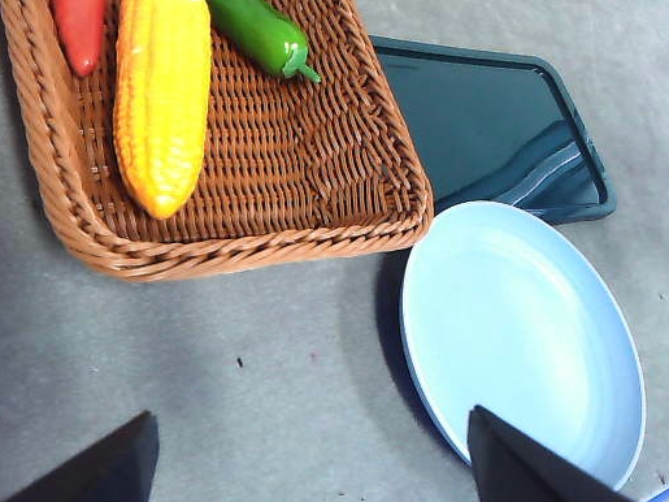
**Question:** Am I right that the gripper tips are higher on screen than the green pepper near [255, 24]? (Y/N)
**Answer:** N.

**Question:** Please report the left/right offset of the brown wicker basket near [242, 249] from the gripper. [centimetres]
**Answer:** Left: 3 cm.

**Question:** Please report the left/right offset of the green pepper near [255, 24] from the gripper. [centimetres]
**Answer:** Left: 4 cm.

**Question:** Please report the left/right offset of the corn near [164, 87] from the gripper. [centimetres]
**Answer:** Left: 7 cm.

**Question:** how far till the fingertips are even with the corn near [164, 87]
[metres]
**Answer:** Around 0.19 m.

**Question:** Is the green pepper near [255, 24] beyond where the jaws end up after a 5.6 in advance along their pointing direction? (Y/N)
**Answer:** Y.

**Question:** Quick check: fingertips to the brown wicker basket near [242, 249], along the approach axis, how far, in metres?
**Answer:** Around 0.14 m.

